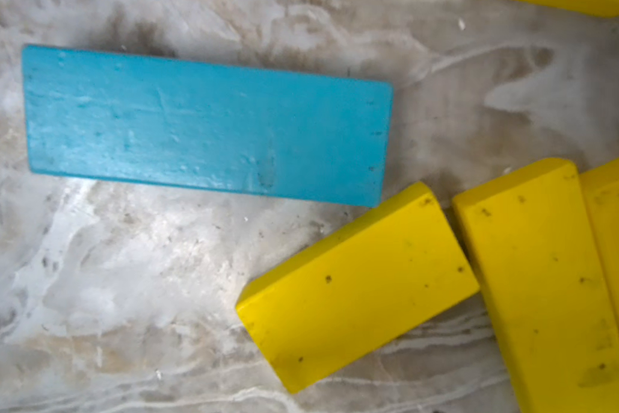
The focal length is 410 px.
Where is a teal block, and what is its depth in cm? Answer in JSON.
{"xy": [161, 121], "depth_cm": 9.9}
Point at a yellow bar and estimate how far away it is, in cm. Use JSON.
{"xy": [522, 217], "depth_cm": 10.5}
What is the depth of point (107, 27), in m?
0.109
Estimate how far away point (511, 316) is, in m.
0.110
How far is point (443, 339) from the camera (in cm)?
12.7
